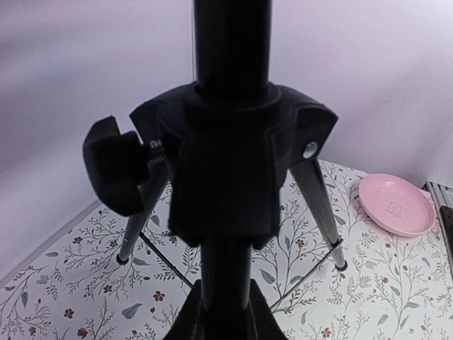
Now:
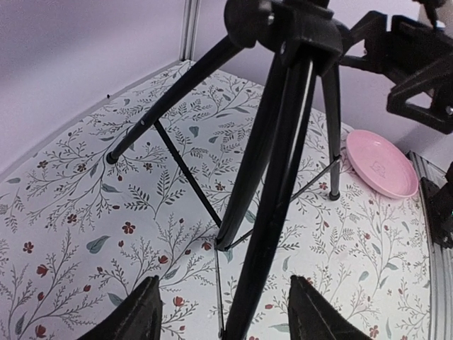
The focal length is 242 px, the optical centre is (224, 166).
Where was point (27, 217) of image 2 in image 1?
[67, 287]
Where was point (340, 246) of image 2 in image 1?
[357, 295]
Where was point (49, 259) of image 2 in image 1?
[88, 324]
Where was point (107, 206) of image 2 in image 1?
[138, 277]
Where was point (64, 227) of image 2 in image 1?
[101, 296]
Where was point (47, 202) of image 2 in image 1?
[84, 274]
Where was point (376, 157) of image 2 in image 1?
[391, 198]
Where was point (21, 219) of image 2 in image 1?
[61, 289]
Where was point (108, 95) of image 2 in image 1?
hidden
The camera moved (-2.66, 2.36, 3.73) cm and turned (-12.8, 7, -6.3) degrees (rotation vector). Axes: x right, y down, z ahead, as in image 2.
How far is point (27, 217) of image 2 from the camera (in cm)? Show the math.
In image 1: (67, 287)
Lens distortion: too large to triangulate
Estimated depth: about 25.1 cm
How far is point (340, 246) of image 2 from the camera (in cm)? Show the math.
In image 1: (357, 295)
Lens distortion: too large to triangulate
Estimated depth: about 31.3 cm
